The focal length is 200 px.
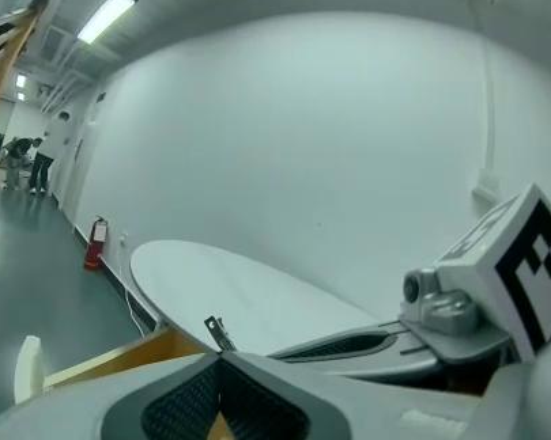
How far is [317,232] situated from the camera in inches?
31.35

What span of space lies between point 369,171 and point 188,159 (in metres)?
0.919

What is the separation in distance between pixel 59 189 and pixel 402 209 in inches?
164.80

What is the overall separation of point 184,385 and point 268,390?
34 millimetres

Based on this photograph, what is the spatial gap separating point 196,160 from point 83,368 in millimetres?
1090

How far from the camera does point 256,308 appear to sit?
1.089 ft

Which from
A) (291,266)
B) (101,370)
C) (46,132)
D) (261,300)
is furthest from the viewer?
(46,132)

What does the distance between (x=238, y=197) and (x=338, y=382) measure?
0.913m

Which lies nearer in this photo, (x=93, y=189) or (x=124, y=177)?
(x=124, y=177)

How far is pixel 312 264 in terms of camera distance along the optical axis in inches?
30.65

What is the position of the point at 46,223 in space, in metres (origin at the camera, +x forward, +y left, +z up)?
(1.513, 2.665, 0.081)

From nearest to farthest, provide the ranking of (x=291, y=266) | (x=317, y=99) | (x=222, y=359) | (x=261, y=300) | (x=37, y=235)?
(x=222, y=359) < (x=261, y=300) < (x=291, y=266) < (x=317, y=99) < (x=37, y=235)

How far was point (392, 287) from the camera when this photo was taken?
67.1cm

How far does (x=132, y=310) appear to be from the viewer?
1084 mm

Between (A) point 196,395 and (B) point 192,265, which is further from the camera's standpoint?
(B) point 192,265

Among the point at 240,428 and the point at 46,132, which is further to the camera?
the point at 46,132

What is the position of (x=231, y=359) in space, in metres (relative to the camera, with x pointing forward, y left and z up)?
(0.084, 0.019, -0.068)

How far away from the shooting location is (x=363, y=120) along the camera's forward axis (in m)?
0.809

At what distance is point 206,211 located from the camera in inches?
39.22

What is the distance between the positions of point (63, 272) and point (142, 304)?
0.810 metres

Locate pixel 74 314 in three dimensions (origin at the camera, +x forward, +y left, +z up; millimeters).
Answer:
(770, 1194, -548)

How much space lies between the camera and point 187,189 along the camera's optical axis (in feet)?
3.515

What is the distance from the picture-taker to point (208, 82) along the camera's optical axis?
1.179 metres
